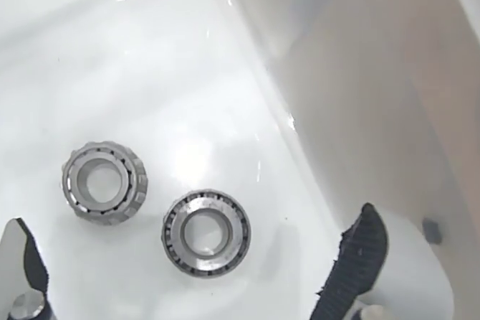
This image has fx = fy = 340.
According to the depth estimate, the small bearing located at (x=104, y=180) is one hundred fifty-five millimetres from the camera.
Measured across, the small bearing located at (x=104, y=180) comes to thirty-seven millimetres.
